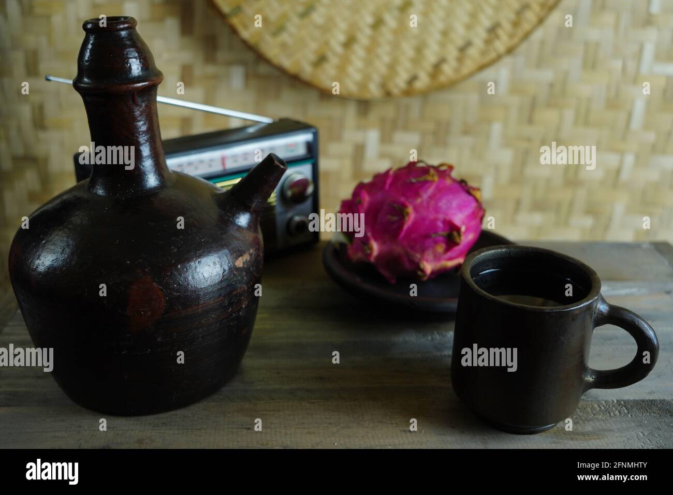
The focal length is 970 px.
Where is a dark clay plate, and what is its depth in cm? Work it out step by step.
Position in the image: (399, 291)
Edges: (327, 273), (511, 244)
Apparent span = sqrt((511 - 327)**2 + (273 - 244)**2) = 186 px
Real span ~ 13.7 cm
Distance from the camera = focal length * real span / apparent span = 970 * 13.7 / 186 = 71.4 cm
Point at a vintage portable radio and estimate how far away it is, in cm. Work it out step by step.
Position in the image: (242, 158)
Edges: (76, 154), (317, 192)
Apparent span = sqrt((317 - 76)**2 + (192 - 154)**2) = 244 px
Real span ~ 20.2 cm
Distance from the camera = focal length * real span / apparent span = 970 * 20.2 / 244 = 80.3 cm
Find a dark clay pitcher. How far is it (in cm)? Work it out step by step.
Position in the image: (139, 251)
Edges: (122, 17), (149, 410)
Apparent span = sqrt((149 - 122)**2 + (410 - 17)**2) = 394 px
Real span ~ 23.9 cm
Distance from the camera = focal length * real span / apparent span = 970 * 23.9 / 394 = 58.8 cm
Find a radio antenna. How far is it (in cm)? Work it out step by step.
Position in the image: (188, 103)
Edges: (44, 77), (273, 120)
Apparent span = sqrt((273 - 44)**2 + (120 - 77)**2) = 233 px
Real span ~ 19.4 cm
Distance from the camera = focal length * real span / apparent span = 970 * 19.4 / 233 = 80.8 cm
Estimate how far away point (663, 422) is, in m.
0.615
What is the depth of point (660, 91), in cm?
103.9
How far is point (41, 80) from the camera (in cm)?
94.4
